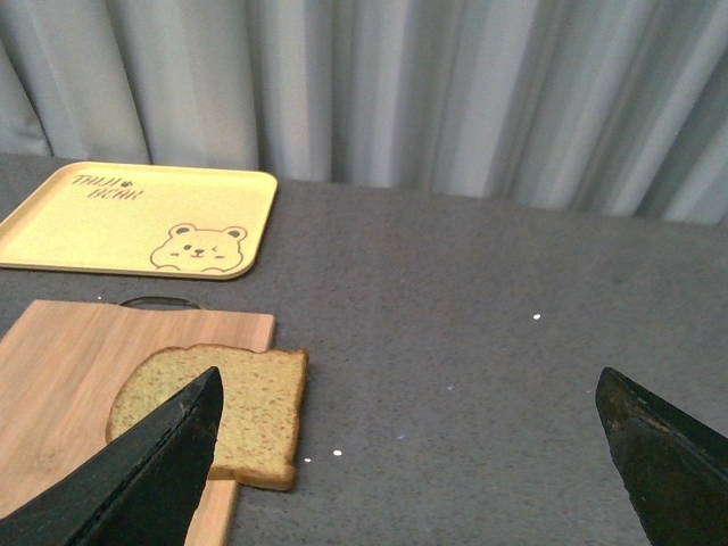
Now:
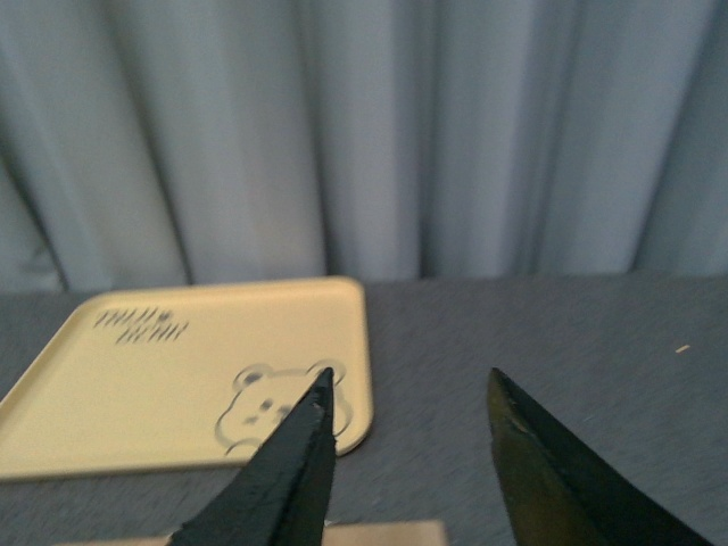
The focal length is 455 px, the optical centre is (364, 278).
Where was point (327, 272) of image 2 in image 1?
[258, 168]
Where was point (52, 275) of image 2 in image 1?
[41, 143]
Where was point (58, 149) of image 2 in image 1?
[46, 37]
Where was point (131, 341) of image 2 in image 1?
[99, 197]
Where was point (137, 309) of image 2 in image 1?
[105, 177]
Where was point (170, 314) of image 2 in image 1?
[130, 183]
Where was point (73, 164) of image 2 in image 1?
[58, 51]
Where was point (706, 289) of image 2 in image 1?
[534, 216]
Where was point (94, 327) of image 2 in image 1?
[72, 184]
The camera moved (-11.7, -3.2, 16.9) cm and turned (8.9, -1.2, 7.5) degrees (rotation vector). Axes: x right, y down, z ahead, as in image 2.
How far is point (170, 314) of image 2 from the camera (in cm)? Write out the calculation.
In image 1: (130, 183)
Lens distortion: small
Without the rotation = (130, 183) rotated by (-8.9, 1.2, -7.5) degrees = (140, 285)
Shift in x = 140 - 170 = -30 px
Pixels from centre = 140 - 364 = -224 px
Depth = (focal length × move right - pixels from centre × move ahead) / shift = (455 × (-11.7) - (-224) × 16.9) / (-30) = (-5323.5 - (-3785.6)) / (-30) = -1537.9 / (-30) = 51.3 cm
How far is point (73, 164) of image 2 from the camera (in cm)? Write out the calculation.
In image 1: (58, 51)
Lens distortion: small
Without the rotation = (58, 51) rotated by (-8.9, 1.2, -7.5) degrees = (67, 173)
Shift in y = 173 - 164 = 9 px, too small to triangulate
Depth ≈ 43.5 cm
